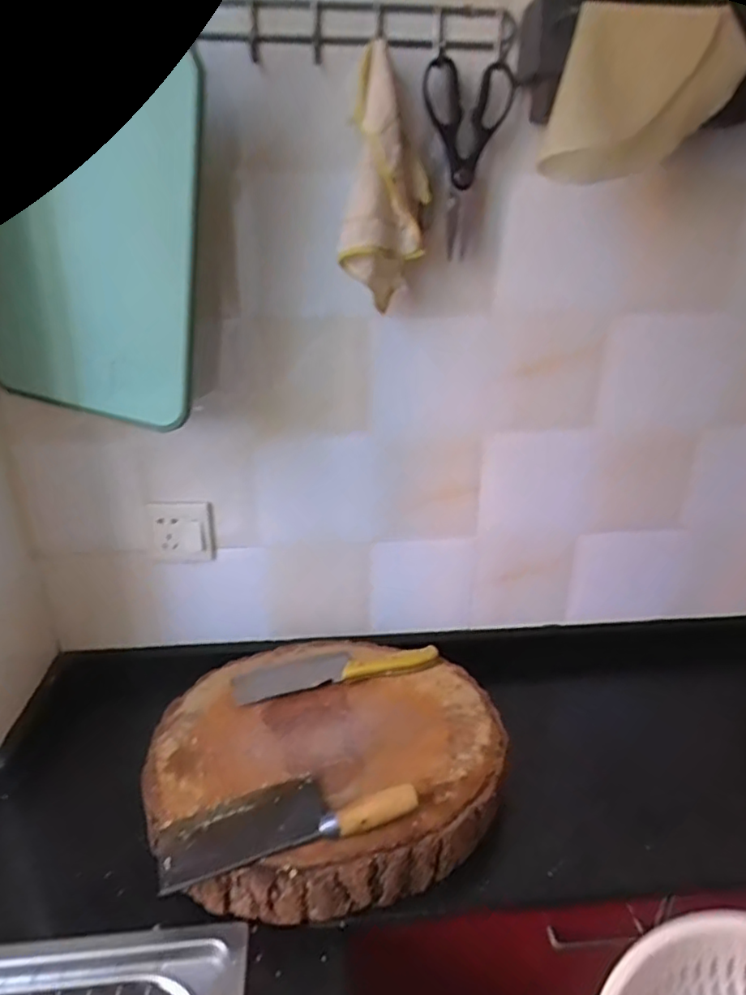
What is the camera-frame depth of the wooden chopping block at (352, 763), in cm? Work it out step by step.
Edge pixels: (141, 777), (504, 777)
Real size parallel to the image plane ~ 42.2 cm
Size in the image = 504 - 141 = 363 px
Focal length ~ 580 px
Distance = focal length * real size / size in the image = 580 * 42.2 / 363 = 67.4 cm
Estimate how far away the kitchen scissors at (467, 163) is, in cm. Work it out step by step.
Edge pixels: (493, 61), (461, 258)
Real size parallel to the image plane ~ 21.4 cm
Size in the image = sqrt((493 - 461)**2 + (258 - 61)**2) = 200 px
Distance = focal length * real size / size in the image = 580 * 21.4 / 200 = 62.1 cm
